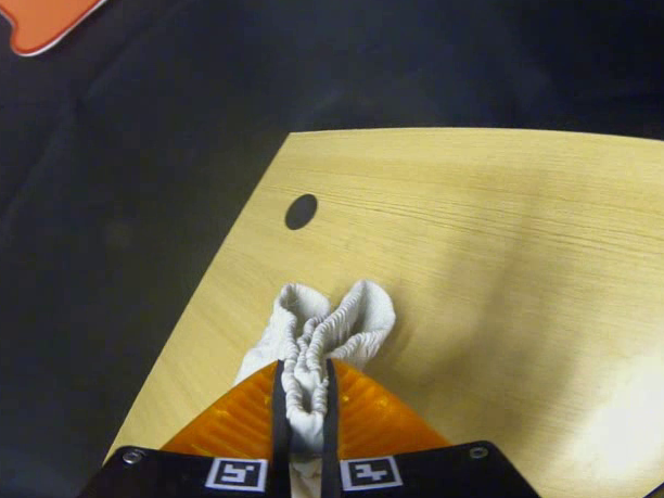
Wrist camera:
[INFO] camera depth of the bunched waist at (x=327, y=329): 168 mm
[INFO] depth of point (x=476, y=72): 506 mm
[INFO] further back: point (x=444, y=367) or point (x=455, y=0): Point (x=455, y=0)
